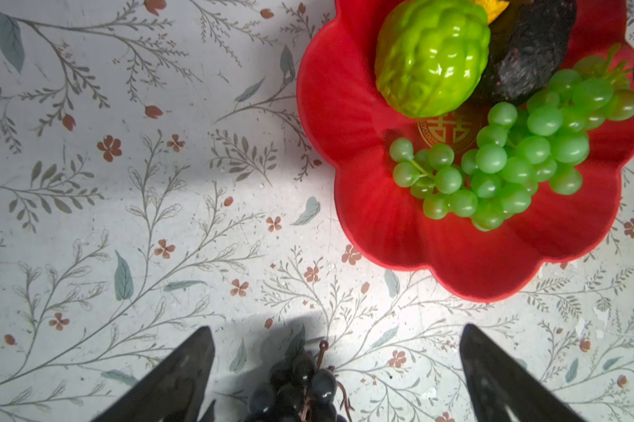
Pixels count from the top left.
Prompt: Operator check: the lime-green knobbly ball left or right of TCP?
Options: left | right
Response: right

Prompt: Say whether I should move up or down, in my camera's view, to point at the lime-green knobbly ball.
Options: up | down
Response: up

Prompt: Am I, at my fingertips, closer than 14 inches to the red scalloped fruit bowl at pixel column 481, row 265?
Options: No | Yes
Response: Yes

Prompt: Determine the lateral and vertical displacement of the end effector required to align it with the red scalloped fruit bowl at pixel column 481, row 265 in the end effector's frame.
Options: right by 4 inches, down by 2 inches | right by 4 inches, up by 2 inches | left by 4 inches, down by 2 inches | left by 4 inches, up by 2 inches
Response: right by 4 inches, down by 2 inches

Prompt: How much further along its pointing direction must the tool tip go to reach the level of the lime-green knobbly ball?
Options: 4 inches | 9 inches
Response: 4 inches

